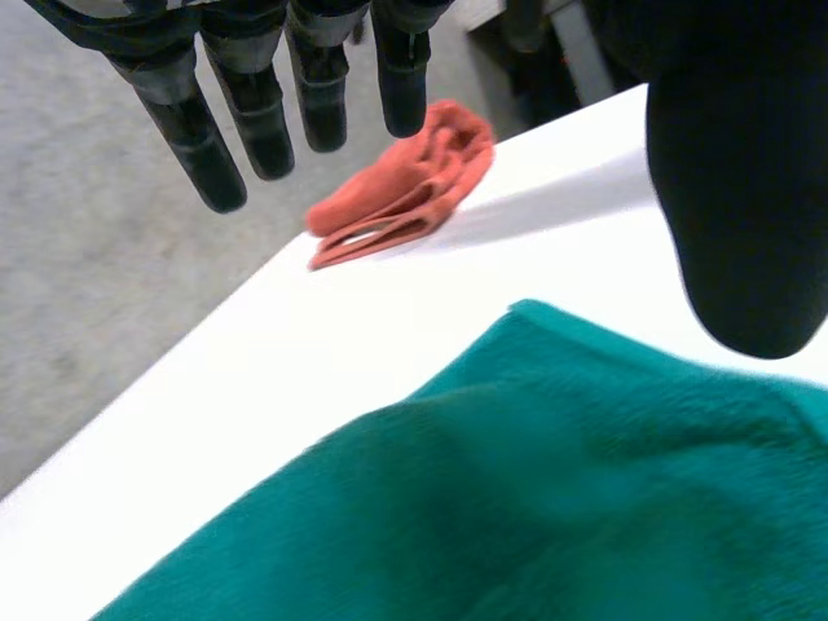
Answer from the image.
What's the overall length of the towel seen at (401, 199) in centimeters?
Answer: 26.8 centimetres.
